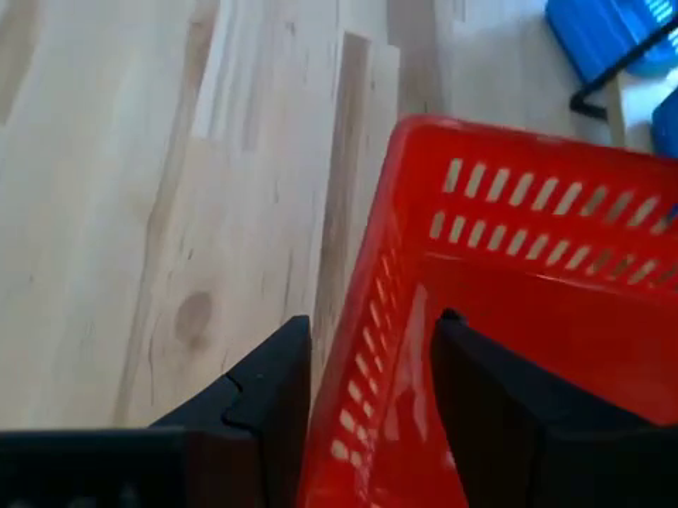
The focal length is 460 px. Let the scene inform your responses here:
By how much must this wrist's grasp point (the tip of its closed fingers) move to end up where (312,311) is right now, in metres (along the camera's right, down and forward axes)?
(-0.024, 0.014, 0.153)

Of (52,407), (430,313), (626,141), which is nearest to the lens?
(430,313)

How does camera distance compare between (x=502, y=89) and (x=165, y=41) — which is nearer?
(x=165, y=41)

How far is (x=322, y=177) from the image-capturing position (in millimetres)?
289

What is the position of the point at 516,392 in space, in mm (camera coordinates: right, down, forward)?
(27, 21, 69)

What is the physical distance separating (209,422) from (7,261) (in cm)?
22.1

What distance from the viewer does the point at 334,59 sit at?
0.320 meters

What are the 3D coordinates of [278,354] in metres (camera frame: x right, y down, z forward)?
(-0.011, 0.018, 0.082)

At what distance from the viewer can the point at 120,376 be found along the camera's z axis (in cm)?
22.3

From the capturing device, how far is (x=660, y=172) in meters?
0.133

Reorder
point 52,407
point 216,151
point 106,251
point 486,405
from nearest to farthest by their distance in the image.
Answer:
point 486,405 < point 52,407 < point 106,251 < point 216,151

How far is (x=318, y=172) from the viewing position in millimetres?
289

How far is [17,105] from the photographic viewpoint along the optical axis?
242 mm

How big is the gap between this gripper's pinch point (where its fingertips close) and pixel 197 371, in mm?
156

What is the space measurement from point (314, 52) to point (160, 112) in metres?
0.116

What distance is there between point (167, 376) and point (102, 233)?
0.271 ft

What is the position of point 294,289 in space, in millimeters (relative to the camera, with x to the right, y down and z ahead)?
(-26, 21, 263)

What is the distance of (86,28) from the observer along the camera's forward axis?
0.268 metres

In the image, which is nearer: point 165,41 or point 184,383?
point 184,383

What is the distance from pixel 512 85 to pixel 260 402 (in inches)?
14.51

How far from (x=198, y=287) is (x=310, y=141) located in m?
0.117

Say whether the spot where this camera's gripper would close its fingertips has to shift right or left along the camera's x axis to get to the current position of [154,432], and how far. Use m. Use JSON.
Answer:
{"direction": "left", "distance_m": 0.023}

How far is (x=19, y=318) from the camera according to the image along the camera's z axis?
0.710 feet

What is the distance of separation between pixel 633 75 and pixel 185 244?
34.3 centimetres

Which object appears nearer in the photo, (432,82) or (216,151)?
(216,151)

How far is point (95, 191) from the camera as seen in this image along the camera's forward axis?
24.3 cm

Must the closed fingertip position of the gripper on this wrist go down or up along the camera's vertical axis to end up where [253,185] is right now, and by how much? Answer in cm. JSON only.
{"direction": "up", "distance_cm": 6.0}
